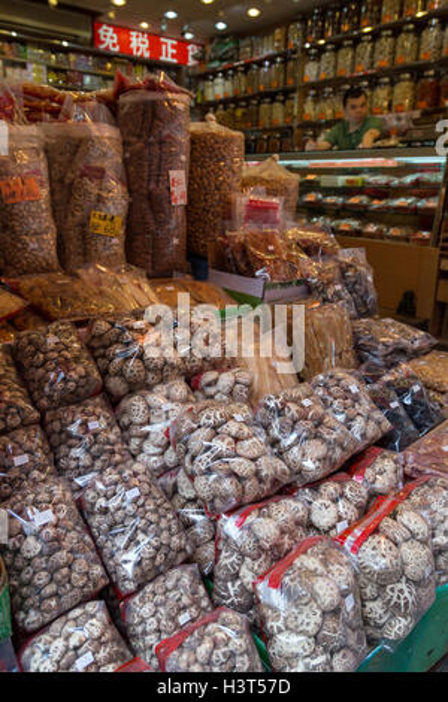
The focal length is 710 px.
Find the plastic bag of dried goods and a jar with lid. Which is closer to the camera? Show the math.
Plastic bag of dried goods: at (156, 174), depth ≈ 234.6 cm
Jar with lid: at (432, 42), depth ≈ 479.3 cm
Compare the depths: 234.6 < 479.3
Closer to the camera: plastic bag of dried goods
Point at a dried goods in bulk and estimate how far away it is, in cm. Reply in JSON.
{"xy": [312, 611], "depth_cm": 146.9}
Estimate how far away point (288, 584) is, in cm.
149.3
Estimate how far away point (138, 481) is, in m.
1.638
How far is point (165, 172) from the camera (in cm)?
234.8
